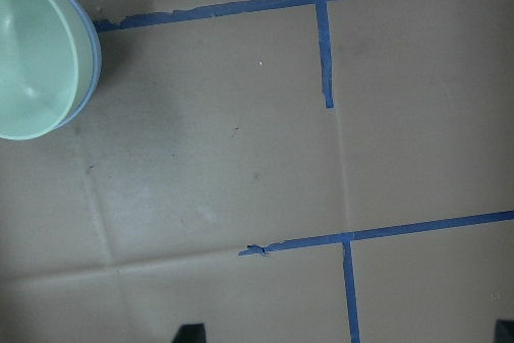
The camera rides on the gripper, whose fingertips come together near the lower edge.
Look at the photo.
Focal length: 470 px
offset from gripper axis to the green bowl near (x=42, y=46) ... 9.9 inches left; 5.4 inches up
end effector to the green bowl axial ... 10.5 inches
